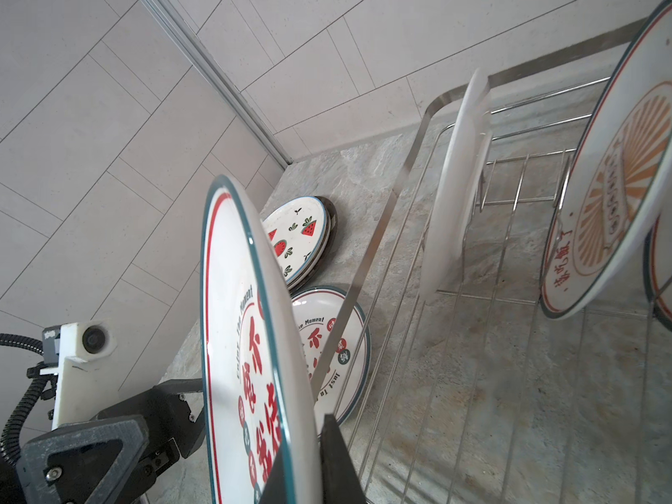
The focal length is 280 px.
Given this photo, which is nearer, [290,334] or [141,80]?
[290,334]

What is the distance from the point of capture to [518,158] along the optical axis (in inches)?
15.04

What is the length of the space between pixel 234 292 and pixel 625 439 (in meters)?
0.274

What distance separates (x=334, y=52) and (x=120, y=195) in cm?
49.6

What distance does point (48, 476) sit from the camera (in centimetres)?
14.3

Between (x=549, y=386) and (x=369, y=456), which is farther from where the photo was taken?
(x=369, y=456)

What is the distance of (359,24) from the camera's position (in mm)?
486

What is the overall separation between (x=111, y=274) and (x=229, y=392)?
534 millimetres

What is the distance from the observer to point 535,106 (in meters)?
0.419

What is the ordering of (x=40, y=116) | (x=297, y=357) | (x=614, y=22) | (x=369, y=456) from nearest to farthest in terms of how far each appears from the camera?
(x=297, y=357) → (x=369, y=456) → (x=614, y=22) → (x=40, y=116)

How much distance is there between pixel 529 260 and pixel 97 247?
0.705 m

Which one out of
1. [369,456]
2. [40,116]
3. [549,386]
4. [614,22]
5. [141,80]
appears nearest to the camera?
[549,386]

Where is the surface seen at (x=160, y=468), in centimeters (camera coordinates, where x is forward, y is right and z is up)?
(21.4, -15.0, -17.3)

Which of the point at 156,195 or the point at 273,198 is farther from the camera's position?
the point at 273,198

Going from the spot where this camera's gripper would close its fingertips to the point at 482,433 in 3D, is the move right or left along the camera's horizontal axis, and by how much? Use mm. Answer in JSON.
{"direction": "right", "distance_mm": 133}

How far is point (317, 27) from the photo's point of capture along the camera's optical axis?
51.4 cm

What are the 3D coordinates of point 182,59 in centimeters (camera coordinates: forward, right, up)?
(63.0, -35.0, 40.5)

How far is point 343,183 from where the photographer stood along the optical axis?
57.6 centimetres

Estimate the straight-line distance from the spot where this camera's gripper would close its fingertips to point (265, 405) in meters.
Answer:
0.041

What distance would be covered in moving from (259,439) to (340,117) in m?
0.627

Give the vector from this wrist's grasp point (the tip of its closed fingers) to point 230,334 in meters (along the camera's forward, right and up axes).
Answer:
(0.082, -0.057, 0.007)

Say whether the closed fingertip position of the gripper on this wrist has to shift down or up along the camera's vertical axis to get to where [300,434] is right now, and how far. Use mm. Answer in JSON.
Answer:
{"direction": "up", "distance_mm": 19}

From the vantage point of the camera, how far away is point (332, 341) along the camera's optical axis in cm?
23.9

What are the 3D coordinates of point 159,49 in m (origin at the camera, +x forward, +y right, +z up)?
(0.596, -0.384, 0.406)

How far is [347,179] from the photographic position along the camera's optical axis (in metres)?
0.574

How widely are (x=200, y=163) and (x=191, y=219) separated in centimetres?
12.9

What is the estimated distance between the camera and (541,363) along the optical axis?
0.251 metres
